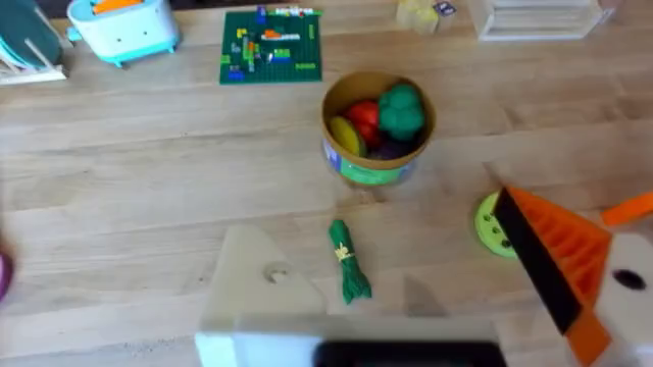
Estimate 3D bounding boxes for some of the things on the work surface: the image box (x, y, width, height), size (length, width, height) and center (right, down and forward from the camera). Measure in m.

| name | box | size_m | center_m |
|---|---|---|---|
| green string bundle | [329, 220, 42, 84] | [0.097, 0.035, 0.030] | [0.024, 0.097, 0.463] |

